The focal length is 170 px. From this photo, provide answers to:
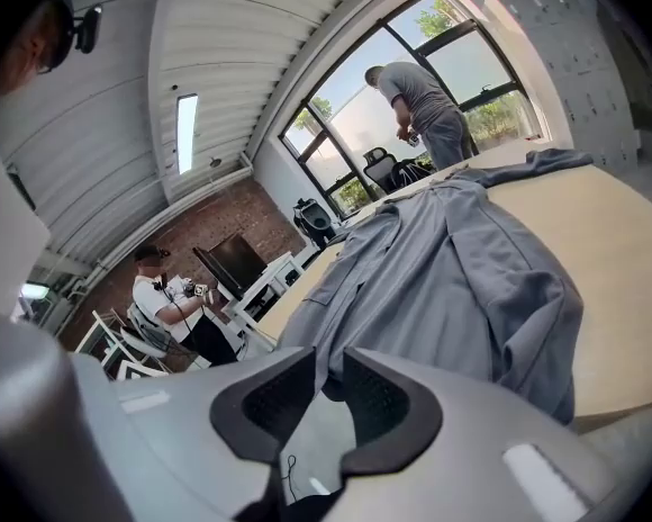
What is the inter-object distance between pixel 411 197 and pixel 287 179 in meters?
3.04

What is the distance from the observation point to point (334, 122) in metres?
2.23

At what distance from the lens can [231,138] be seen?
7.687 ft

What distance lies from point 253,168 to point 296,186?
1238 millimetres

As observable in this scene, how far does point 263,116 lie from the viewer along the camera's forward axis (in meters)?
2.27

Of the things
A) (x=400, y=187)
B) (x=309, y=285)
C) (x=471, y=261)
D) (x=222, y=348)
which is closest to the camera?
(x=471, y=261)

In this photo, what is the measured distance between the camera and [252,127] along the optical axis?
2463 mm

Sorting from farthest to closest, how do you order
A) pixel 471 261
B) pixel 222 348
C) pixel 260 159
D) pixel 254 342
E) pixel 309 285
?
pixel 260 159 > pixel 254 342 > pixel 222 348 > pixel 309 285 > pixel 471 261

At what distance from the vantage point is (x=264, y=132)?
99.75 inches

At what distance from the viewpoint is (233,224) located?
314.7cm

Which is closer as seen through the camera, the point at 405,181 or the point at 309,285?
the point at 309,285

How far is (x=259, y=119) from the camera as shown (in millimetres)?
2352

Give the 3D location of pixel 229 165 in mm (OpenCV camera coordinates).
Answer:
(-2045, -2022, 3096)

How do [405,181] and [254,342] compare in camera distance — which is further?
[254,342]

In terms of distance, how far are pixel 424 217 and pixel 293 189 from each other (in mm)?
3230

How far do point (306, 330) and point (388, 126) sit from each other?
8.759 ft

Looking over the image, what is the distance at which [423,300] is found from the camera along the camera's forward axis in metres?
0.21

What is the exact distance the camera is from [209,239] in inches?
111.62

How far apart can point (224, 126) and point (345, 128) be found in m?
1.83

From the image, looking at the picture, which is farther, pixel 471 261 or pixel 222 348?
pixel 222 348

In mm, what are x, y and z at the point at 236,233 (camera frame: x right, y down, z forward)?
(-835, -260, 1483)

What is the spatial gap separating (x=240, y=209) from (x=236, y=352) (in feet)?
8.88

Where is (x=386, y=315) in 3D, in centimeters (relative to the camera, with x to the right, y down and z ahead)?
(8.5, 7.7, 22.4)
